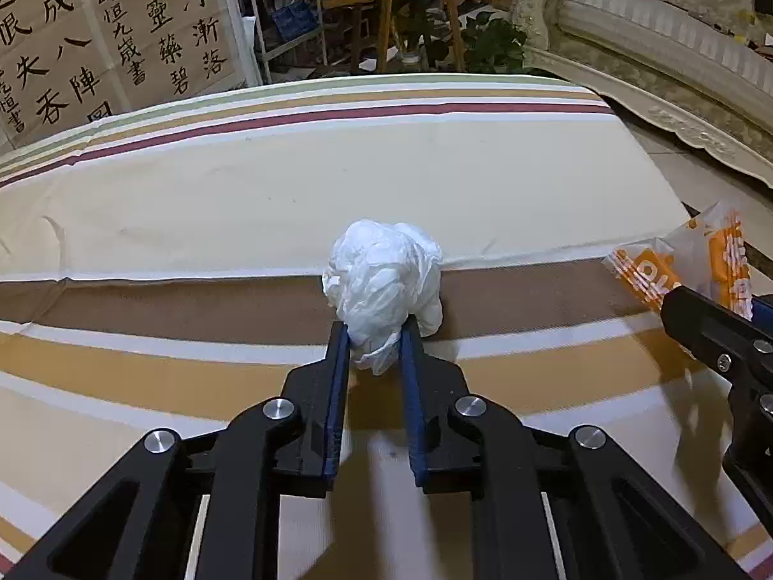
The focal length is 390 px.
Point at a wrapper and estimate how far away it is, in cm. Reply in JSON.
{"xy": [680, 261], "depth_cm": 10.8}
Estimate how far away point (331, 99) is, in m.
0.251
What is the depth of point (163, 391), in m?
0.126
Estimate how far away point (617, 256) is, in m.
0.129
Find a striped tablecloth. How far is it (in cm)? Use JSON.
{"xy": [215, 191], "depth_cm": 19.8}
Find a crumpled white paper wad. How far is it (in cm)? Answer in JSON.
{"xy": [384, 277], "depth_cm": 11.1}
